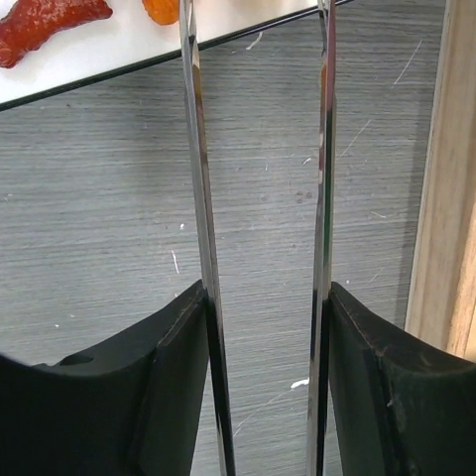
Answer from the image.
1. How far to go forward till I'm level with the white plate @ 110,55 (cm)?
10
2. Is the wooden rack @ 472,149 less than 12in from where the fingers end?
yes
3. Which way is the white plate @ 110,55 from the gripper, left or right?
left
